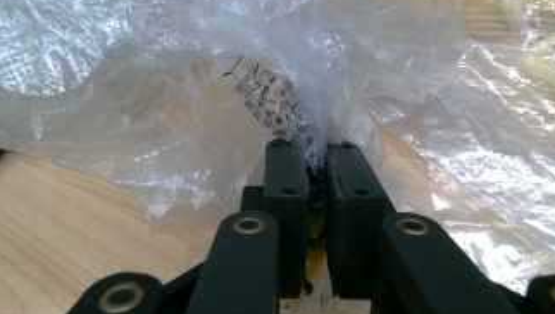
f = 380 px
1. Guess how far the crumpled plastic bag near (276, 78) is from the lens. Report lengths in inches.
4.1
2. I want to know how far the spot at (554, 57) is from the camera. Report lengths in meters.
0.167
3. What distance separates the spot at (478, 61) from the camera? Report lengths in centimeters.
17.2
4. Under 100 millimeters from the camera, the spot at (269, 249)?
yep
